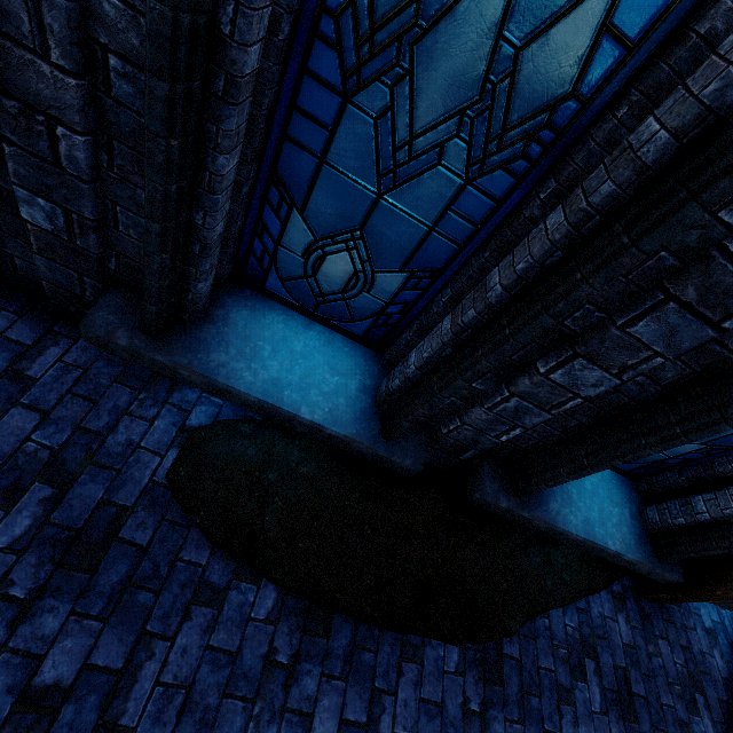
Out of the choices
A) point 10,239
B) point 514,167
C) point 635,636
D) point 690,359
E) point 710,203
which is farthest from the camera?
point 635,636

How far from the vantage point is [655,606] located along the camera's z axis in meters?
4.00

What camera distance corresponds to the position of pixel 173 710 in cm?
197

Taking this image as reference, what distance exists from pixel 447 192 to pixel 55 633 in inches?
123

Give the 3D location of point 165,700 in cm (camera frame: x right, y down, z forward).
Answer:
(-108, 180, 197)

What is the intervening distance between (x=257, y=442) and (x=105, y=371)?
121 centimetres

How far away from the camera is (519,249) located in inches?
71.1

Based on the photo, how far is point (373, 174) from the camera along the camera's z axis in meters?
1.97

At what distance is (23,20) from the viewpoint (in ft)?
4.41

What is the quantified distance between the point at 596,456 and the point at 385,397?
1.49 metres

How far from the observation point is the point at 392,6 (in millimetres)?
1469

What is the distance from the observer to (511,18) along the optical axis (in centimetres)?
143

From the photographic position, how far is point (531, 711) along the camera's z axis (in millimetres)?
2824

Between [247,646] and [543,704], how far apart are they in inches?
95.0

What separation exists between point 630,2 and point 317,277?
6.33 ft

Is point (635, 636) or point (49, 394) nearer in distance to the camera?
point (49, 394)

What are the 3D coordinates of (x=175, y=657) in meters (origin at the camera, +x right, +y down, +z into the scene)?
(-1.08, 1.65, 2.08)

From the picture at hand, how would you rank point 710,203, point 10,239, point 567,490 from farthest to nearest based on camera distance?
point 567,490 > point 10,239 > point 710,203

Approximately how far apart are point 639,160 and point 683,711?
4962mm

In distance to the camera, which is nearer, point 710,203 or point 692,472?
point 710,203

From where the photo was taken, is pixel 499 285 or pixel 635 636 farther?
pixel 635 636

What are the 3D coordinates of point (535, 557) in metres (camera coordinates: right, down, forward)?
(1.55, 1.75, 3.36)

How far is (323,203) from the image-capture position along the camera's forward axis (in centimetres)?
215
